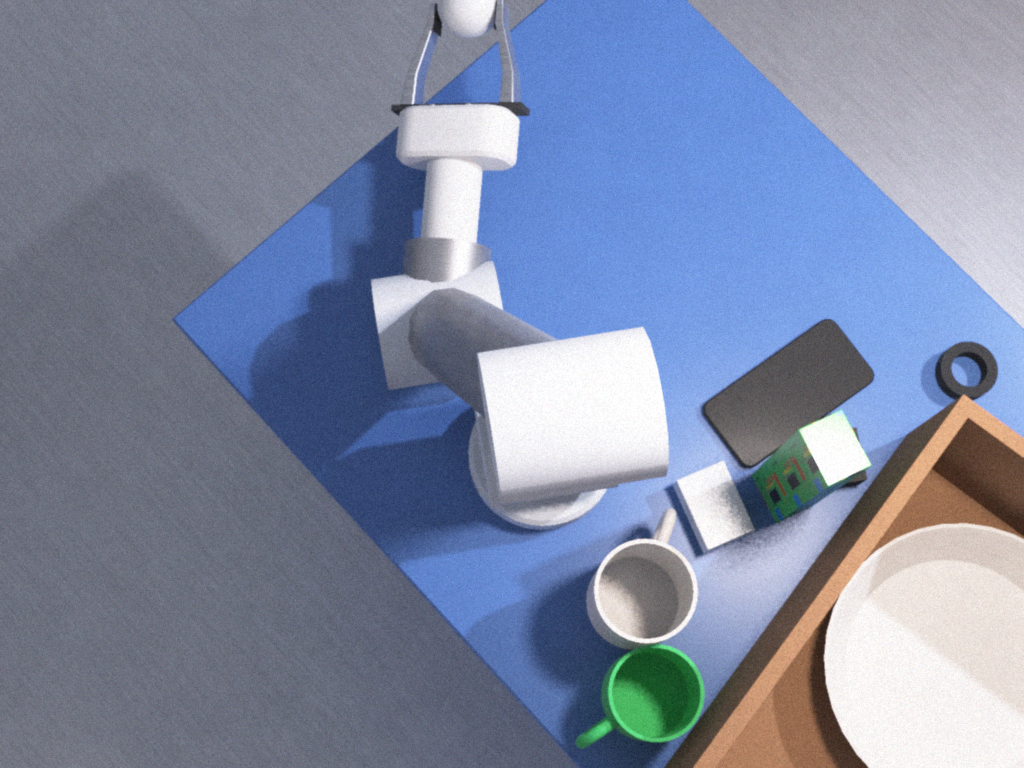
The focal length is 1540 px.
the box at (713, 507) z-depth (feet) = 4.4
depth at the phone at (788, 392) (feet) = 4.5
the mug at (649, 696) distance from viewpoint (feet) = 4.3
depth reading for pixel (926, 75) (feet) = 7.3
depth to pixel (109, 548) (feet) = 6.8
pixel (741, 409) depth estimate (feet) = 4.5
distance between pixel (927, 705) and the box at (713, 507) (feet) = 0.8
